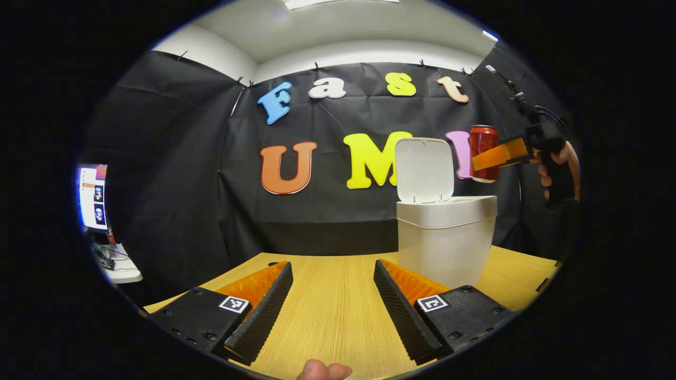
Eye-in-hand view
How far is the spot at pixel 433,231 located from the white desktop bin @ 446,237? No need to be exact.
Answer: 27 millimetres.
How far is the wooden table @ 327,311 located from the spot at pixel 194,233? No need to be exact.
Answer: 689 millimetres.
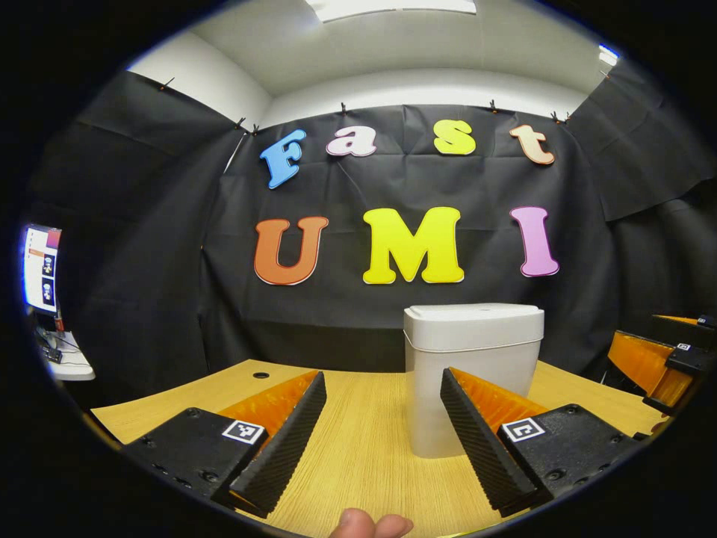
How far is the white desktop garbage bin @ 432,388 located from the spot at pixel 331,347? No need to be exact.
Answer: 522 millimetres.
How far is the spot at pixel 200,210 located from the spot at pixel 225,208? No need to be exact.
Answer: 119 millimetres.
